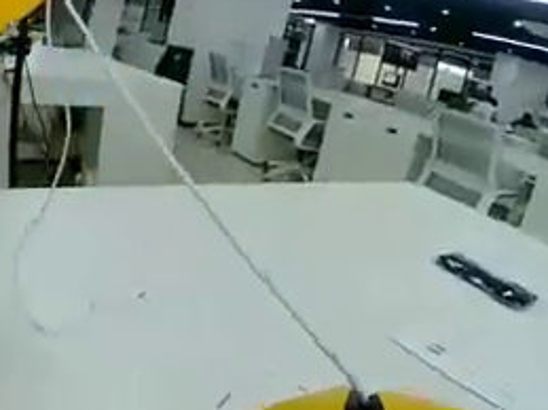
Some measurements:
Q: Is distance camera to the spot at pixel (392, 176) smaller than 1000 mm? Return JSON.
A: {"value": false}
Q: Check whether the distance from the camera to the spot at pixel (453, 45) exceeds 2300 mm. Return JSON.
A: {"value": true}
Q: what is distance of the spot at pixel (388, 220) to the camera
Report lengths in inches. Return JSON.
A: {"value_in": 29.3}
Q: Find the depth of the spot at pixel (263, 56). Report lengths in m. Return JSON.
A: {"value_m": 4.108}
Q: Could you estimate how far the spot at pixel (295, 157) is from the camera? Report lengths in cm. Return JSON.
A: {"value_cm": 357.3}
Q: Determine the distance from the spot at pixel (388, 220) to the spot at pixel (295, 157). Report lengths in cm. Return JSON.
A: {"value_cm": 285.8}
